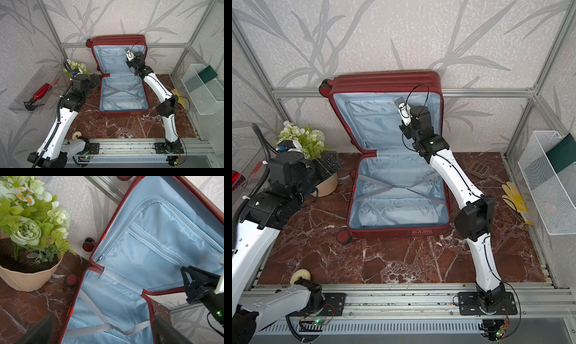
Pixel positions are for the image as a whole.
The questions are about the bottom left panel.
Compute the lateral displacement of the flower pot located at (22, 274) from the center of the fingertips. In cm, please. Close to 20.3 centimetres to the left.
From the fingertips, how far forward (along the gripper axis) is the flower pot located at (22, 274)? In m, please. That'd be 0.152 metres.
